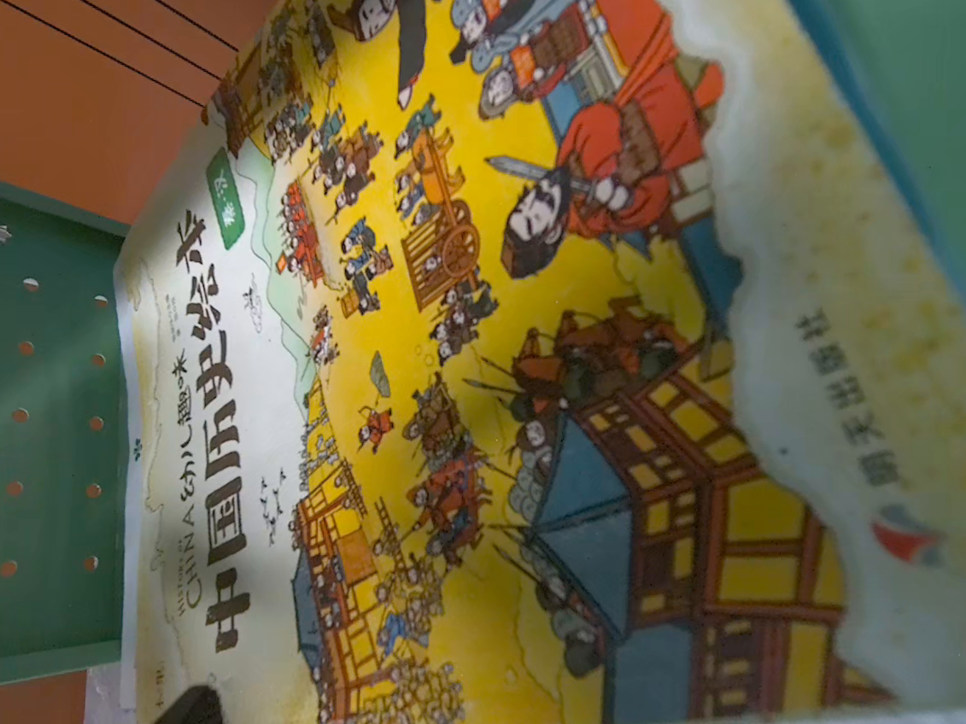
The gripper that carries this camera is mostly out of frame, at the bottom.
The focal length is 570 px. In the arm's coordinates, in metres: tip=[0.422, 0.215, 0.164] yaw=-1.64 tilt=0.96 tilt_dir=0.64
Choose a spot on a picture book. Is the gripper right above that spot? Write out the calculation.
Picture book: at (588, 447)
Going straight down, the gripper lands at: (483, 704)
Offset right in the picture ≈ 0.023 m
Offset up in the picture ≈ 0.042 m
Picture right, in the arm's axes = (cos(yaw), sin(yaw)) = (cos(-1.64), sin(-1.64)) = (-0.069, -0.998)
Picture up, in the arm's axes = (-sin(yaw), cos(yaw)) = (0.998, -0.069)
Move = offset right × picture right + offset up × picture up = 0.023 × (-0.069, -0.998) + 0.042 × (0.998, -0.069) = (0.040, -0.026) m
Goal = tip + move = (0.422, 0.215) + (0.040, -0.026) = (0.462, 0.189) m
Distance to move = √(0.040² + (-0.026)²) = 0.048 m
Lined up (within 0.02 m)? 0.048 ≥ 0.02, so no
